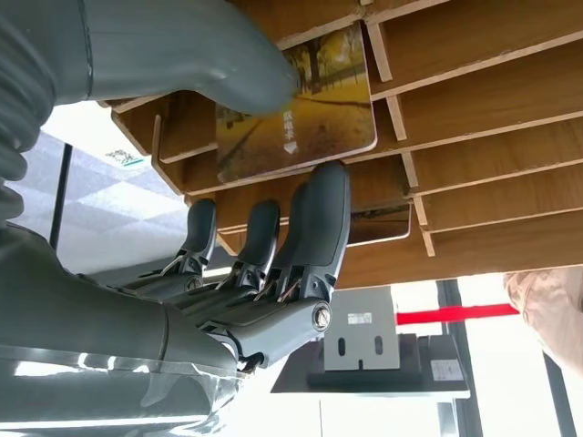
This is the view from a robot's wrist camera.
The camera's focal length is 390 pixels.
The range from the camera to the spot at <330, 84> is 12.2 cm.
The actual distance between the spot at <330, 84> and the spot at <375, 346> is close to 102.7 cm.
The camera is separated from the spot at <424, 53> by 12.7 cm.
